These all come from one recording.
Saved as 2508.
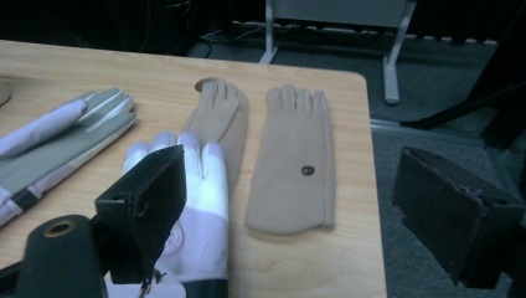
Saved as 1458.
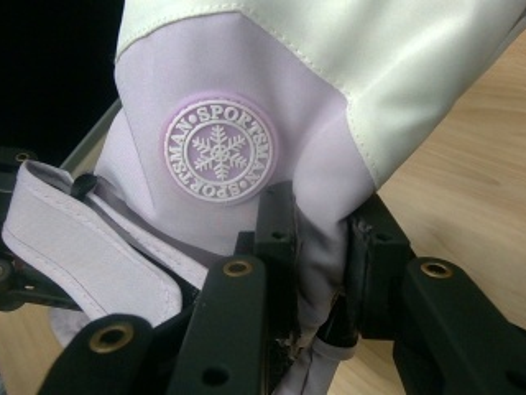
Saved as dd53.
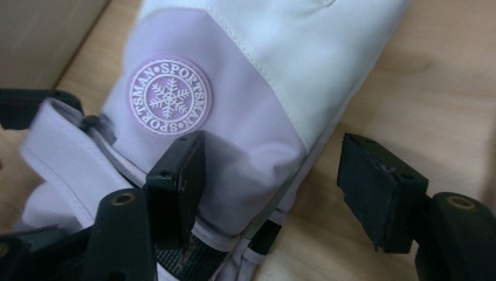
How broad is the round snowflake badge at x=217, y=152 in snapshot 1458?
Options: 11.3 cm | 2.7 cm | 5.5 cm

2.7 cm

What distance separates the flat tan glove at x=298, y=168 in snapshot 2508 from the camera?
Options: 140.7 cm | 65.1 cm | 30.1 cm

30.1 cm

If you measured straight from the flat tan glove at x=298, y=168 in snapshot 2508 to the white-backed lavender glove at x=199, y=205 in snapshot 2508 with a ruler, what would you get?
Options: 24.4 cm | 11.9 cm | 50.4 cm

11.9 cm

